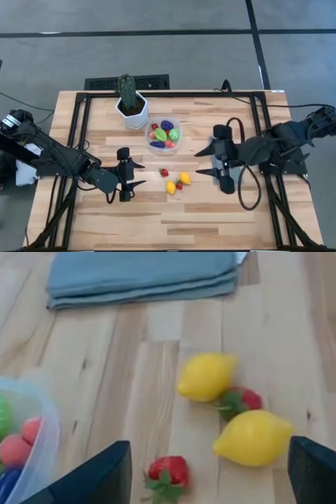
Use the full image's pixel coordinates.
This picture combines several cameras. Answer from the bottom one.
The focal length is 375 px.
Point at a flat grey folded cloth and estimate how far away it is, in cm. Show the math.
Location: (145, 264)
Edges: (47, 286), (238, 257)
Span in pixels = sqrt((238 - 47)^2 + (286 - 257)^2) = 193 px
True span ≈ 23.5 cm
Distance from the camera = focal length * true span / span in pixels = 375 * 23.5 / 193 = 45.7 cm
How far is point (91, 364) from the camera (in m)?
0.403
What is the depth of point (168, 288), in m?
0.444
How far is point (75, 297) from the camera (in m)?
0.459
